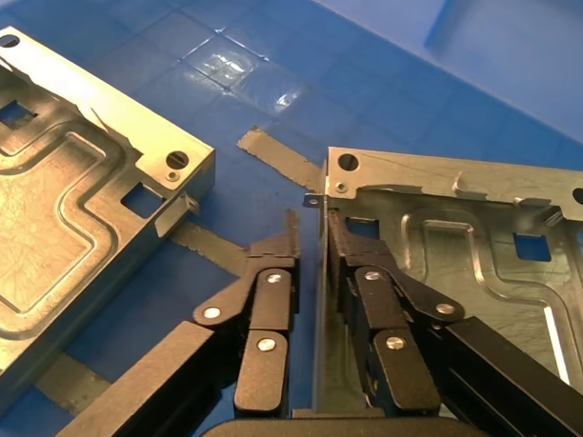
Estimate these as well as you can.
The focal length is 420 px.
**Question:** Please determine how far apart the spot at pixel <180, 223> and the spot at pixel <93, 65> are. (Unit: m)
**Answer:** About 0.112 m.

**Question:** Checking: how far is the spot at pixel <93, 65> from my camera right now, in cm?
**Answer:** About 22.8 cm.

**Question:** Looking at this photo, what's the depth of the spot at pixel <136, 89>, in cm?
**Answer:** About 22.4 cm.

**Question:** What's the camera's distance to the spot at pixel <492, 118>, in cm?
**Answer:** About 25.0 cm.

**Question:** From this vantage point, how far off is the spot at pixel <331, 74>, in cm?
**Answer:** About 24.9 cm.

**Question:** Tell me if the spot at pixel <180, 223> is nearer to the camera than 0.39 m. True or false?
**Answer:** True.

